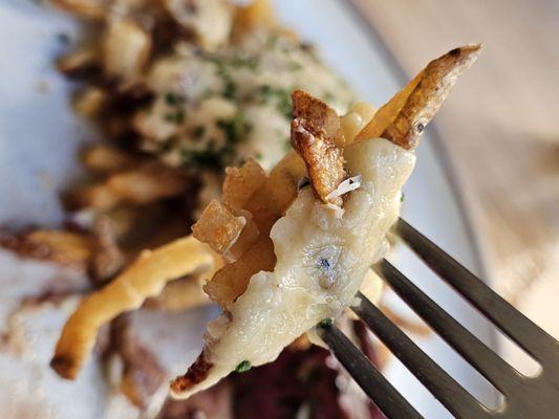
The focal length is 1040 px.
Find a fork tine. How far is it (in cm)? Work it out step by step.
Pixel: (451, 330)
Endpoints: (378, 264), (514, 386)
Apparent size = sqrt((514 - 378)^2 + (386 - 264)^2) = 183 px
Physical size: about 3.1 cm
Distance from the camera = focal length * physical size / apparent size = 1040 * 3.1 / 183 = 17.6 cm
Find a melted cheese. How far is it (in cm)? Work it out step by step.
Pixel: (312, 262)
Endpoints: (186, 396), (408, 151)
Apparent size = sqrt((408 - 186)^2 + (396 - 151)^2) = 331 px
Physical size: about 5.3 cm
Distance from the camera = focal length * physical size / apparent size = 1040 * 5.3 / 331 = 16.7 cm
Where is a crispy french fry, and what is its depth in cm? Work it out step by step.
Pixel: (126, 298)
Endpoints: (50, 362), (197, 241)
Apparent size = sqrt((197 - 50)^2 + (362 - 241)^2) = 190 px
Physical size: about 3.8 cm
Distance from the camera = focal length * physical size / apparent size = 1040 * 3.8 / 190 = 20.8 cm
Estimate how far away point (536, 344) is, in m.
0.17
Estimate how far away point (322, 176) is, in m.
0.16
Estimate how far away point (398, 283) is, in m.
0.18
